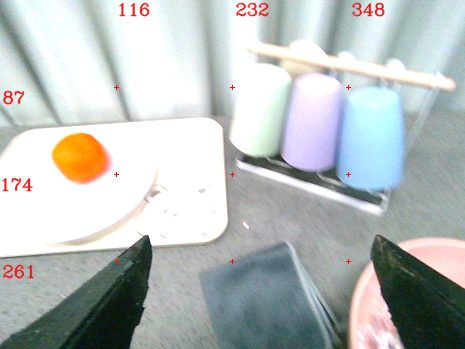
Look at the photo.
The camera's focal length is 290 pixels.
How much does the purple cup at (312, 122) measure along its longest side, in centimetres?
Around 12.2 cm.
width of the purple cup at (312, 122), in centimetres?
Around 6.6 cm.
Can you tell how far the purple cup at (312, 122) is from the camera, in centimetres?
Around 35.2 cm.
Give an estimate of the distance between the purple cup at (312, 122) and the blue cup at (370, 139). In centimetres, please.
Around 6.9 cm.
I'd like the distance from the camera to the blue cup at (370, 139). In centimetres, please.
Around 32.8 cm.
